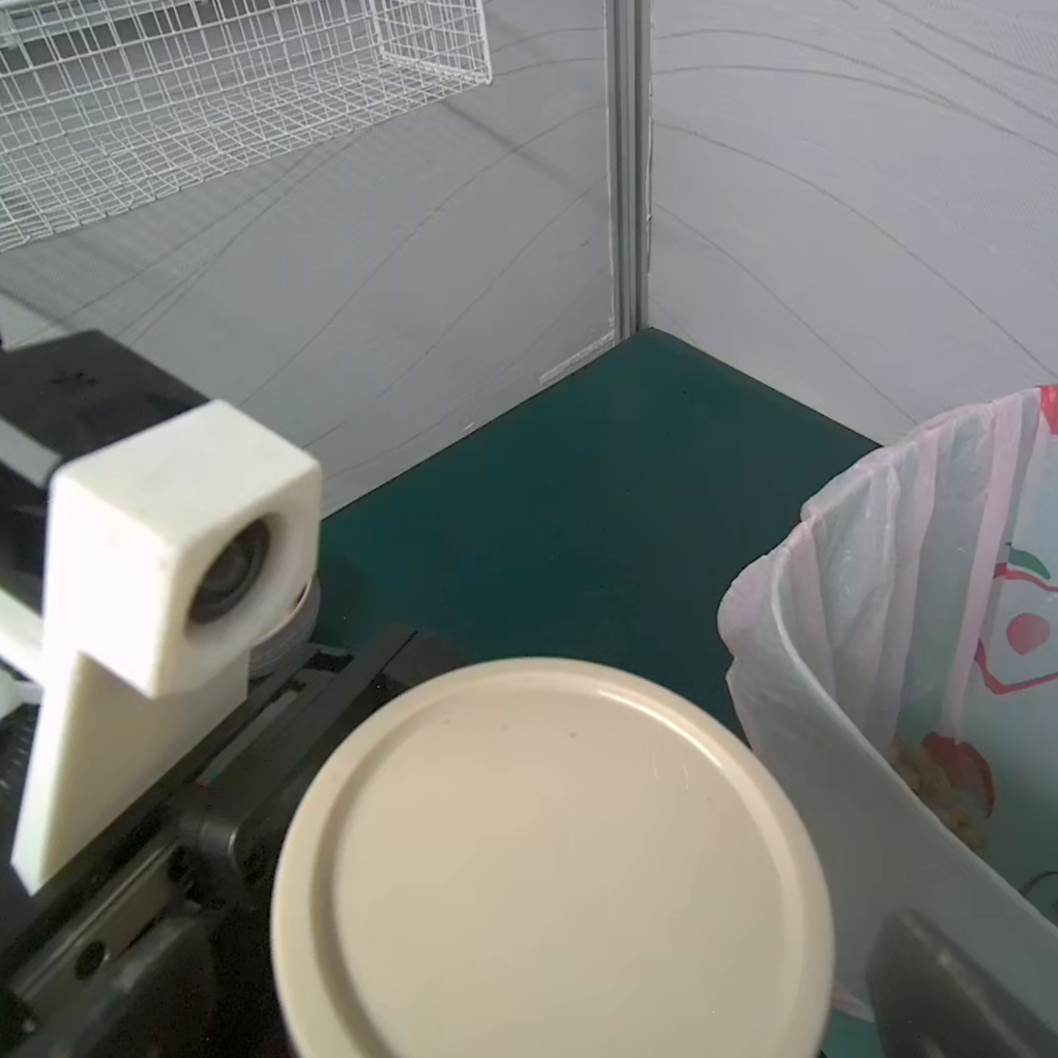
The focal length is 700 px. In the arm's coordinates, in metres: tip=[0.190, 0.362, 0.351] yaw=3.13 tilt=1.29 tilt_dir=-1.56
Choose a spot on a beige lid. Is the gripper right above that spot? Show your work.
Beige lid: at (553, 916)
Where the gripper would land: (537, 959)
Offset right in the picture ~ 0.002 m
Offset up in the picture ~ 0.003 m
Picture right, in the arm's axes = (cos(yaw), sin(yaw)) = (cos(3.13), sin(3.13)) = (-1.000, 0.012)
Picture up, in the arm's axes = (-sin(yaw), cos(yaw)) = (-0.012, -1.000)
Move = offset right * picture right + offset up * picture up = 0.002 * (-1.000, 0.012) + 0.003 * (-0.012, -1.000) = (-0.002, -0.003) m
Target = tip + move = (0.190, 0.362) + (-0.002, -0.003) = (0.188, 0.359) m
Length of the move = sqrt((-0.002)**2 + (-0.003)**2) = 0.004 m
Lined up (within 0.02 m)? 0.004 < 0.02, so yes
